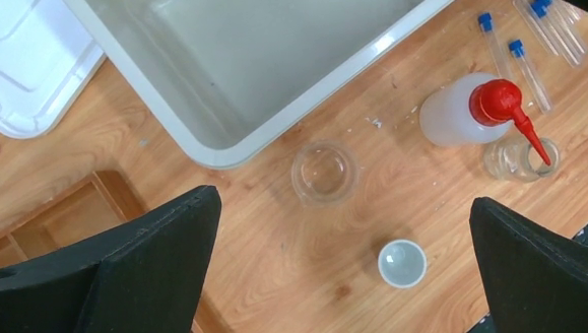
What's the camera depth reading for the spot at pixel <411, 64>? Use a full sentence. The distance from the camera to the spot at pixel <411, 64> comes out to 43.9cm.
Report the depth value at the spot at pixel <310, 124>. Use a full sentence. The photo places the spot at pixel <310, 124> at a depth of 44.4cm.
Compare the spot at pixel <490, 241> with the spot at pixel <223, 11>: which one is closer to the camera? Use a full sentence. Of the two, the spot at pixel <490, 241> and the spot at pixel <223, 11>, the one nearest the camera is the spot at pixel <490, 241>.
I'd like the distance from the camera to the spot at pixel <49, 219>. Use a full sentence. The camera is separated from the spot at pixel <49, 219> by 44.7cm.
